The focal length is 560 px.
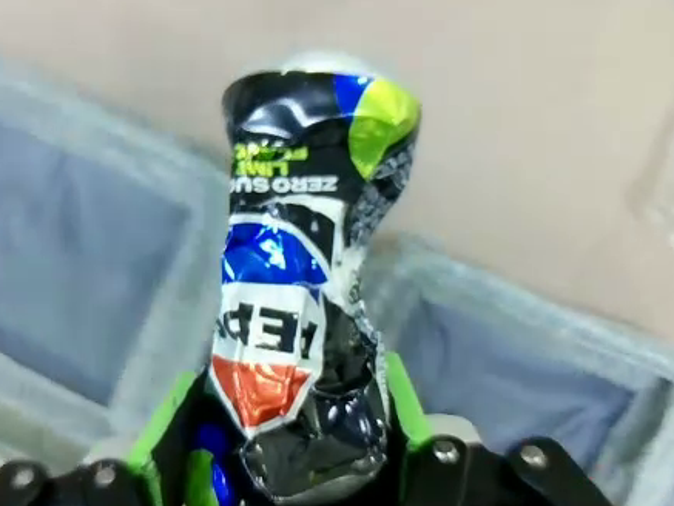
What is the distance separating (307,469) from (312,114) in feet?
0.24

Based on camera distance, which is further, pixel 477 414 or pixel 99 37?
pixel 477 414

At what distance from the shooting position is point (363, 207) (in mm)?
120

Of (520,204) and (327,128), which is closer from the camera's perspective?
(327,128)

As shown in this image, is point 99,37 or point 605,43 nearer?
point 99,37

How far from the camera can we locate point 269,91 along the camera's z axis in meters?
0.12

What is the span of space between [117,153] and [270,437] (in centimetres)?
28.1

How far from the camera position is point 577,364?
397 mm

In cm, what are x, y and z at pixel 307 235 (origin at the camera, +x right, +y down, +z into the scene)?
(-0.6, -0.4, 11.5)

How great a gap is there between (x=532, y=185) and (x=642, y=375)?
0.578 ft

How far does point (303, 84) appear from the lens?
0.12m

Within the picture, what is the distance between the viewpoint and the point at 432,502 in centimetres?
9.1

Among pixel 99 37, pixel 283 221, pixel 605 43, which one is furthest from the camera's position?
pixel 605 43

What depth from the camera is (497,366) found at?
391mm

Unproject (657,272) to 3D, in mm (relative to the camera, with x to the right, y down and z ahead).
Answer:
(259, 16, 406)

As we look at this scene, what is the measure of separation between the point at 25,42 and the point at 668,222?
50.0 cm

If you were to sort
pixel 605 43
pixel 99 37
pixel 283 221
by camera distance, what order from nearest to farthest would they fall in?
1. pixel 283 221
2. pixel 99 37
3. pixel 605 43

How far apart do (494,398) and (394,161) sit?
0.32 meters

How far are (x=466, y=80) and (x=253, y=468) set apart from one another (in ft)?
1.05

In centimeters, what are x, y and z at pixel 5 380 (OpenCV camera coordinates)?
(-23.6, 9.4, 35.3)

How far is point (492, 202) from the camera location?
1.253ft

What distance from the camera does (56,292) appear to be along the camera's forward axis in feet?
1.15

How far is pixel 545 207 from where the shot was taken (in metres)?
0.39
